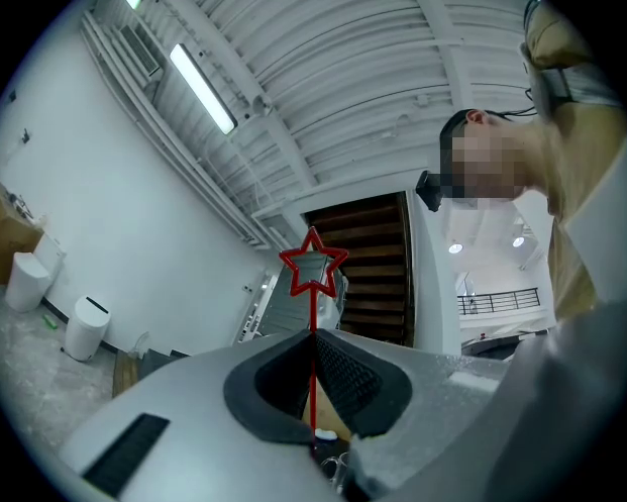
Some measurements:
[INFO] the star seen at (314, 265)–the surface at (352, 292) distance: 43.6 inches.
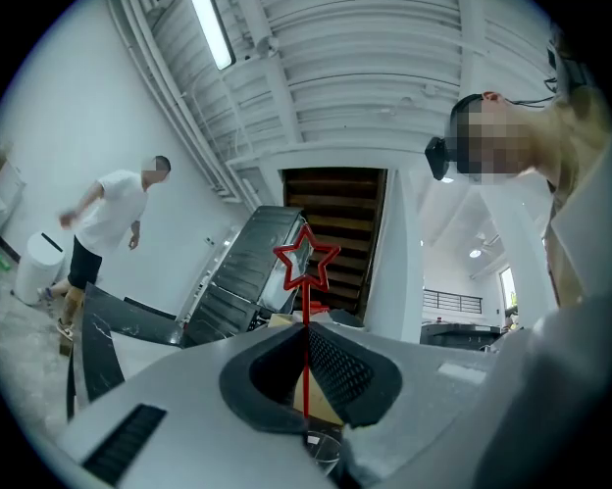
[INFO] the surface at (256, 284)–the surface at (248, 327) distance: 10.8 inches.
